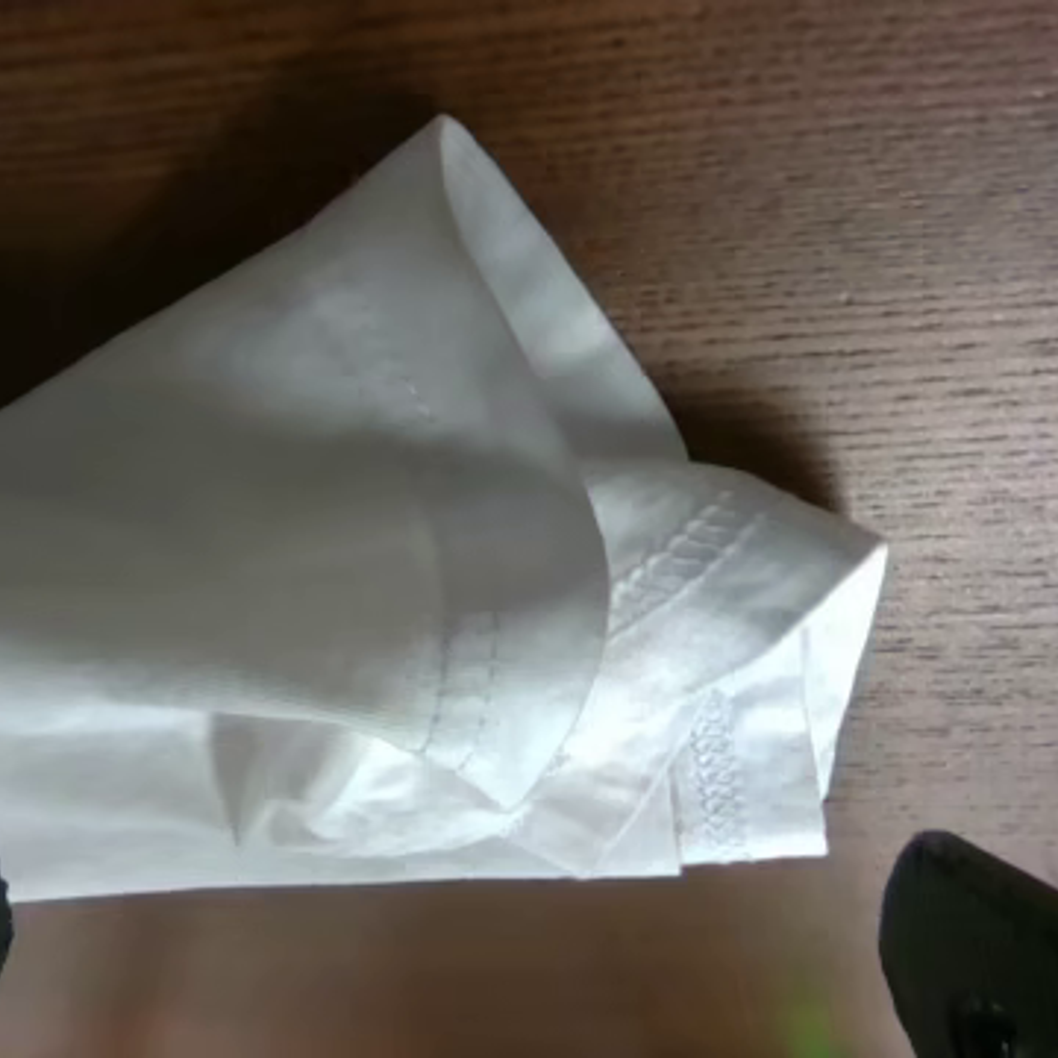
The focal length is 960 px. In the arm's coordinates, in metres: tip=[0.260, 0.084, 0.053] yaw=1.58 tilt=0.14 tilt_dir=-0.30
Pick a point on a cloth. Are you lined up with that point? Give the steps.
Cloth: pixel (318, 612)
Spot straight below the gripper: (457, 637)
Error right in the image ≈ -0.019 m
Error up in the image ≈ 0.001 m
Image right, in the arm's axes = (cos(yaw), sin(yaw)) = (cos(1.58), sin(1.58)) = (-0.009, 1.000)
Image up, in the arm's axes = (-sin(yaw), cos(yaw)) = (-1.000, -0.009)
Move = error right × image right + error up × image up = -0.019 × (-0.009, 1.000) + 0.001 × (-1.000, -0.009) = (-0.001, -0.019) m
New position = tip + move = (0.260, 0.084) + (-0.001, -0.019) = (0.259, 0.065) m
Length of the move = √((-0.001)² + (-0.019)²) = 0.019 m
Lined up (within 0.02 m)? 0.019 < 0.02, so yes
